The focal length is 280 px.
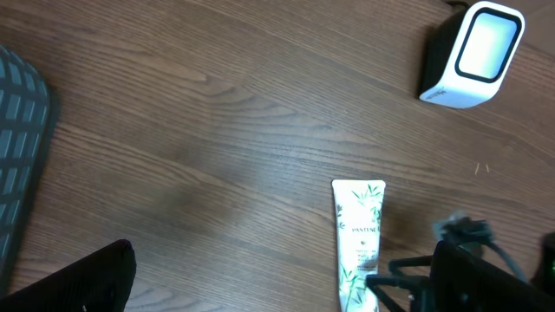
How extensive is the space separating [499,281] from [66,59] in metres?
0.451

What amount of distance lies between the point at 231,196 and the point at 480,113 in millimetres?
412

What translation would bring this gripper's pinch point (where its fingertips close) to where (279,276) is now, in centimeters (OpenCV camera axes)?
(0.3, 13.1, 29.4)

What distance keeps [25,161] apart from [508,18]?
0.594 meters

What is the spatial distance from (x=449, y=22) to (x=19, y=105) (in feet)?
1.674

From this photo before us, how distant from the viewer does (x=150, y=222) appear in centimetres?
36.2

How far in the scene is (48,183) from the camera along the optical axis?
343 mm

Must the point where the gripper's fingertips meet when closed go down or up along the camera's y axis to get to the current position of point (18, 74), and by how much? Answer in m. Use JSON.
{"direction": "up", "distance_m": 0.112}

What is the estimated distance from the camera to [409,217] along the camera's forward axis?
1.390 feet

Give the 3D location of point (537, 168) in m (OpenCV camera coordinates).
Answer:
(0.431, 0.019, 0.464)

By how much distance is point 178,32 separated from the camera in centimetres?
37.2

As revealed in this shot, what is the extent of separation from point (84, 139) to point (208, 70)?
0.587 feet

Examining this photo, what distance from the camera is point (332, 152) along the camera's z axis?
0.405m

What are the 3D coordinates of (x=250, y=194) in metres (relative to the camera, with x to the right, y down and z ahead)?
(-0.038, 0.051, 0.384)

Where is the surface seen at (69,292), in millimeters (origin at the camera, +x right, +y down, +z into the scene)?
(-51, 33, 68)

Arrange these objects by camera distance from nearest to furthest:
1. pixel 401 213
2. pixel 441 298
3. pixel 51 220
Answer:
pixel 441 298 → pixel 51 220 → pixel 401 213

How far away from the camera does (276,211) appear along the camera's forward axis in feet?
1.278

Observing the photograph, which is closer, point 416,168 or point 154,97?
point 154,97

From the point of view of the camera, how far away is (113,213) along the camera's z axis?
1.164 ft

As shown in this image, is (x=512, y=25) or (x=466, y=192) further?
(x=466, y=192)

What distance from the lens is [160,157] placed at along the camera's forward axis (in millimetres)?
366

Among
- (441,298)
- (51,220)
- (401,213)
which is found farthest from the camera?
(401,213)

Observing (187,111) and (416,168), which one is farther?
(416,168)

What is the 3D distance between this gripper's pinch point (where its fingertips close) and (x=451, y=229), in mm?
266

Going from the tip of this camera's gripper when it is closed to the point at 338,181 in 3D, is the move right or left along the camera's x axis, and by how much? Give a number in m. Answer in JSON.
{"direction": "right", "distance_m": 0.087}

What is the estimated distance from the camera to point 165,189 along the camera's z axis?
0.366m

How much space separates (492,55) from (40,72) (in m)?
0.575
